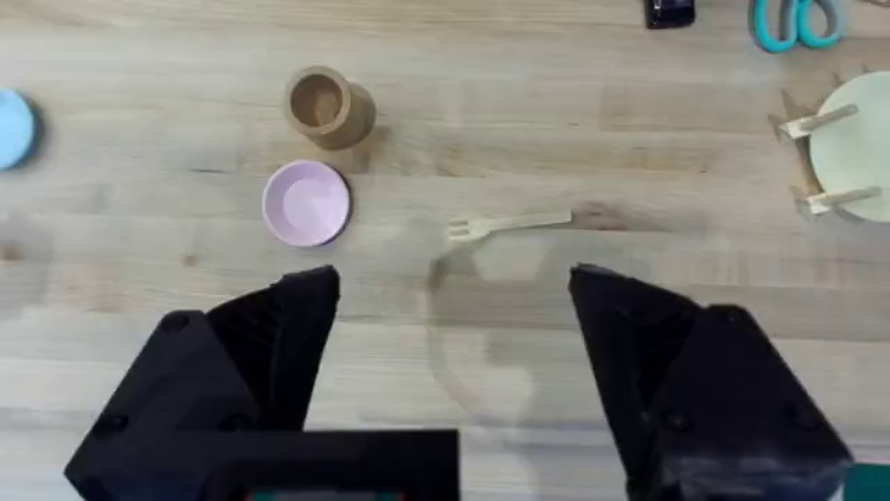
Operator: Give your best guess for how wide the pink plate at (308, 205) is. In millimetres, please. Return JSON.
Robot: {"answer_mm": 82}
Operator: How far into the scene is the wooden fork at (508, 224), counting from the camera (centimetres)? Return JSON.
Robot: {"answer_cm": 46.2}
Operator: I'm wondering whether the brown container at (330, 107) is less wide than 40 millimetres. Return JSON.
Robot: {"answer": false}
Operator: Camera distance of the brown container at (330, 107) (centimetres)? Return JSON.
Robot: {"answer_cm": 43.9}
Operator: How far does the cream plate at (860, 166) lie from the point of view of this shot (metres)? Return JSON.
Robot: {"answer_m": 0.407}
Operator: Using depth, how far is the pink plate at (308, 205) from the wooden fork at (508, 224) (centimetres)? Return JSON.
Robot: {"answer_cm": 18.5}
